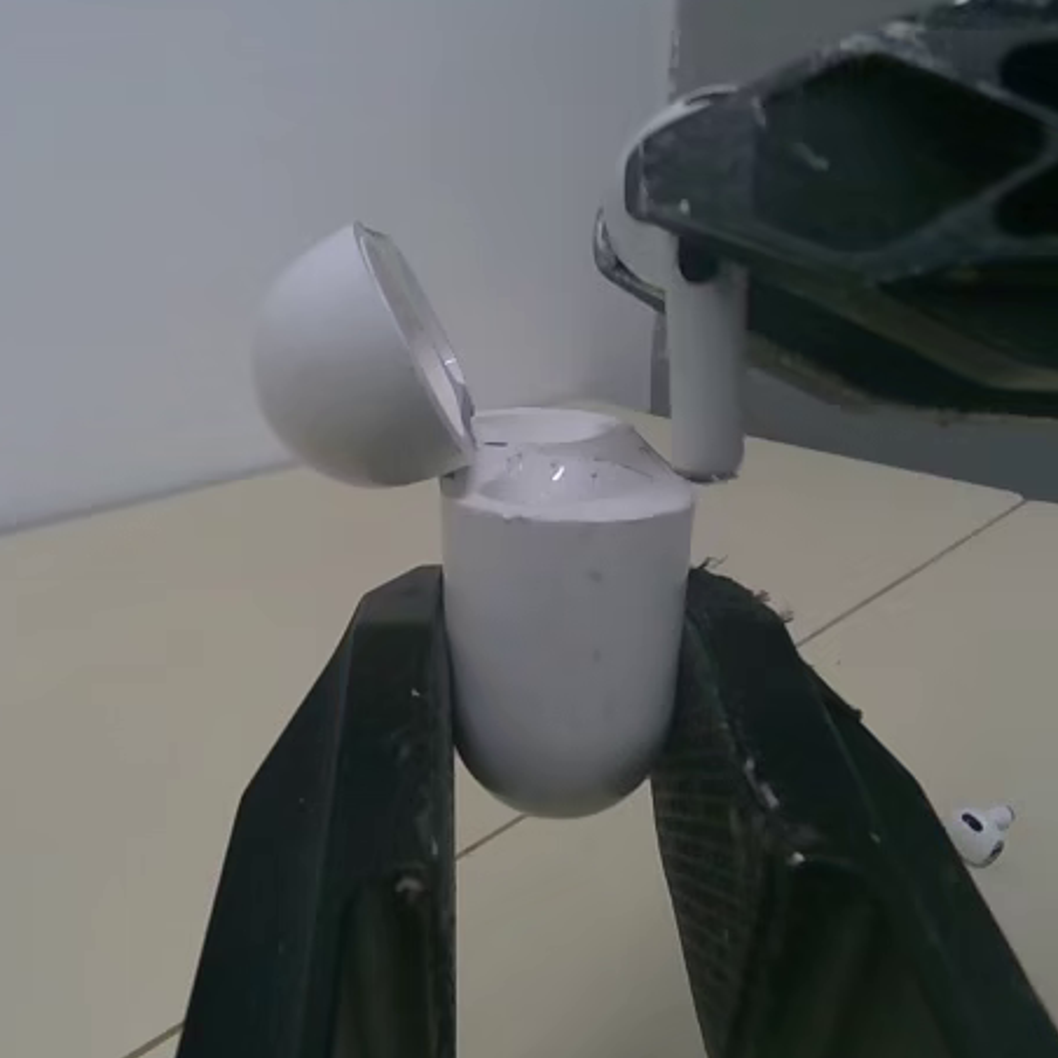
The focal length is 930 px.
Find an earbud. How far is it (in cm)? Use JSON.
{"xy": [977, 832], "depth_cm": 25.7}
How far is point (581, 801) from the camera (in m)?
0.076
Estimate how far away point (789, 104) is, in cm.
6.5
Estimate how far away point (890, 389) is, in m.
0.076
